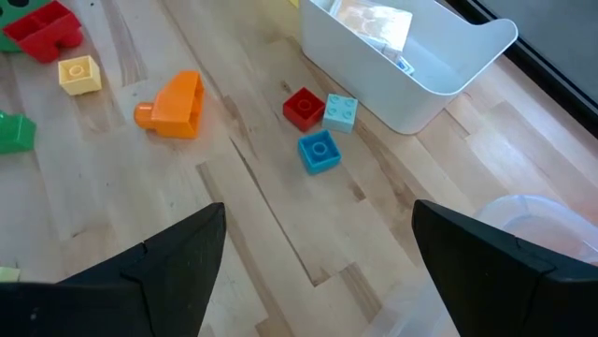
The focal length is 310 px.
To fit around the light blue block at pixel (341, 106), the fingers should spread 1.2 inches.
Along the camera's viewing axis, the light blue block at pixel (341, 106) is 12.5 inches out.
